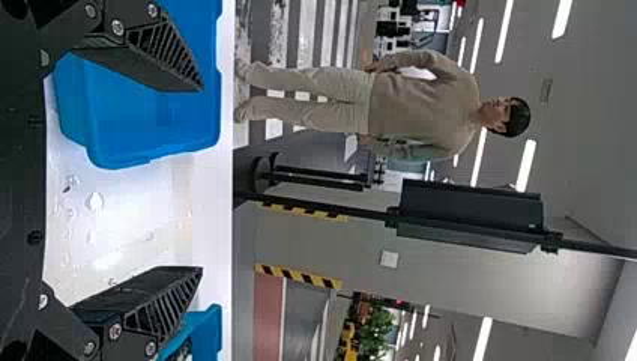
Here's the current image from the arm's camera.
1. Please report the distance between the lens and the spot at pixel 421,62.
Around 1945 millimetres.
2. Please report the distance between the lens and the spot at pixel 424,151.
Around 2000 millimetres.
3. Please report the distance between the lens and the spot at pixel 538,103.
Around 3924 millimetres.
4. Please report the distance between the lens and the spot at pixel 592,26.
Around 3010 millimetres.
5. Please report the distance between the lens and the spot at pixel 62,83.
Around 334 millimetres.
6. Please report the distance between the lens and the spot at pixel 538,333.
Around 3080 millimetres.
